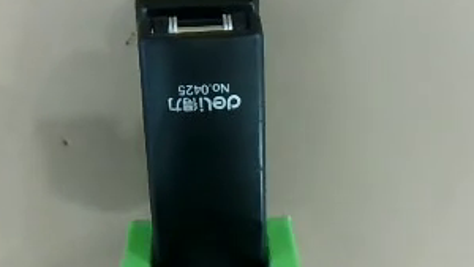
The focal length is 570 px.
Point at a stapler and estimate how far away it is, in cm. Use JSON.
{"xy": [199, 176], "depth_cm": 12.0}
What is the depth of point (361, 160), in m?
0.179
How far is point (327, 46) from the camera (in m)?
0.161
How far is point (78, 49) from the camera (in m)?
0.157
